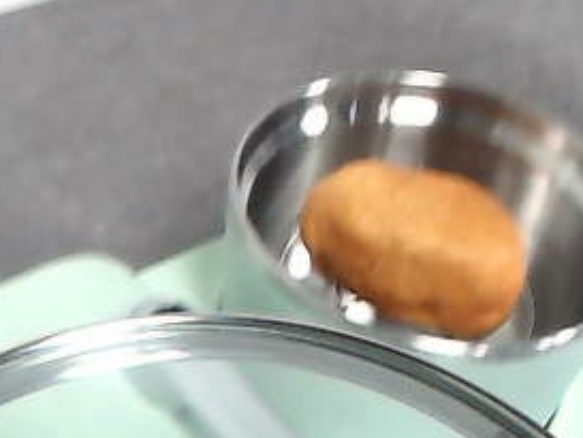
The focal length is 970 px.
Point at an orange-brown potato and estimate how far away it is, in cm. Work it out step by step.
Location: (413, 248)
Endpoints: (299, 224), (528, 278)
Size in the image = √((528 - 299)² + (278 - 224)²) = 235 px
Real size ≈ 9.2 cm
Depth = focal length × real size / size in the image = 970 × 9.2 / 235 = 38.0 cm
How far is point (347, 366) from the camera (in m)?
0.177
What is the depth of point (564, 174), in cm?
41.2
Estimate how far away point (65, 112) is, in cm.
62.3
